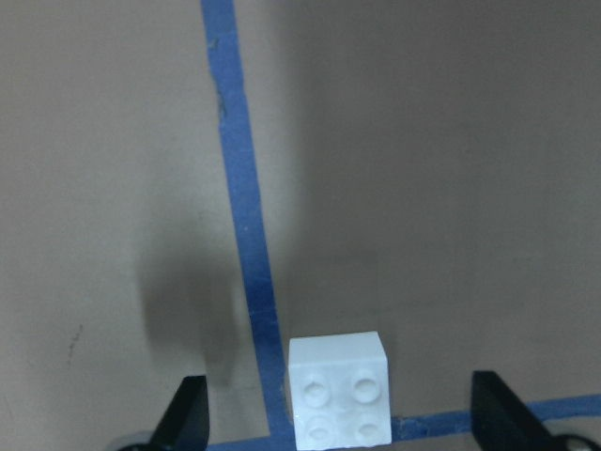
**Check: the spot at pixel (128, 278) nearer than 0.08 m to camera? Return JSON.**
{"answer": false}

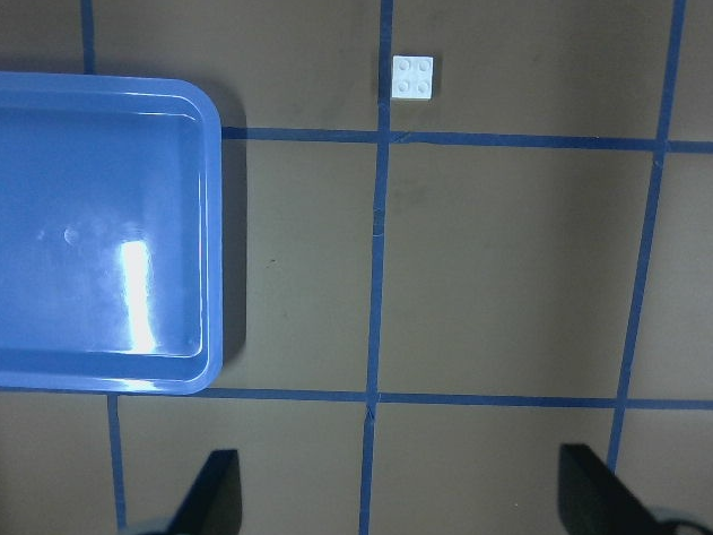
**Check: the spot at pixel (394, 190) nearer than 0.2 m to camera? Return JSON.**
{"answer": false}

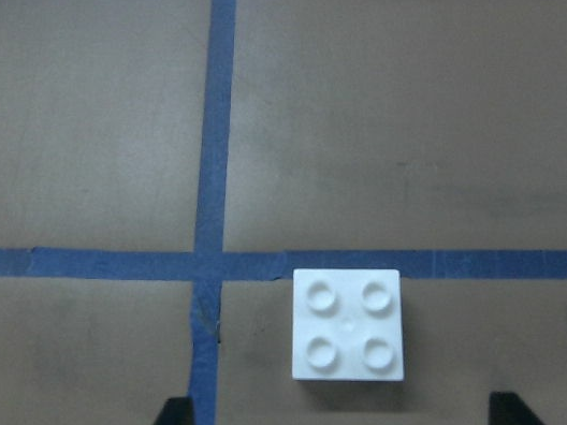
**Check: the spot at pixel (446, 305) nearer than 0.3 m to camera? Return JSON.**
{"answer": true}

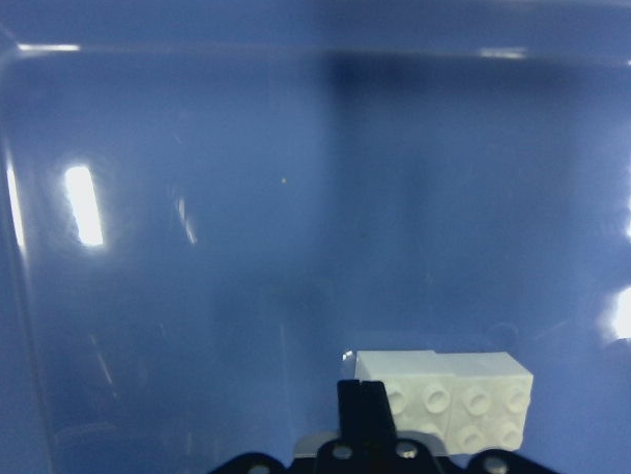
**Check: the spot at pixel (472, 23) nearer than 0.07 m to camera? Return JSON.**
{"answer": false}

